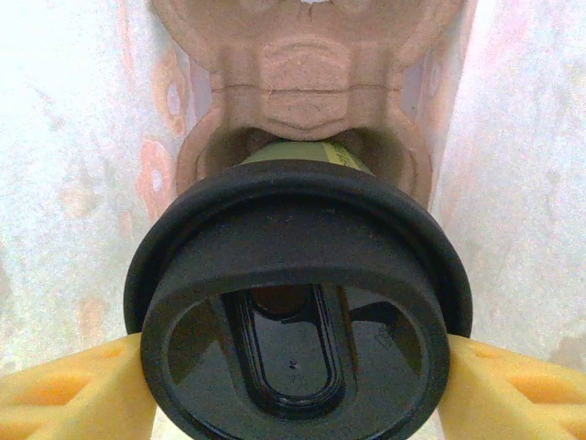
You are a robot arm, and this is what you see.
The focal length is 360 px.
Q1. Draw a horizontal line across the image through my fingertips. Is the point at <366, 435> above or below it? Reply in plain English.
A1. In the image, the point at <366, 435> is below the fingertips.

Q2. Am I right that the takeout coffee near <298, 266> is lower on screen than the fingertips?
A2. No.

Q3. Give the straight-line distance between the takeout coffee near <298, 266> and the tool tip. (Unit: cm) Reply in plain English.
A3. Roughly 3.6cm.

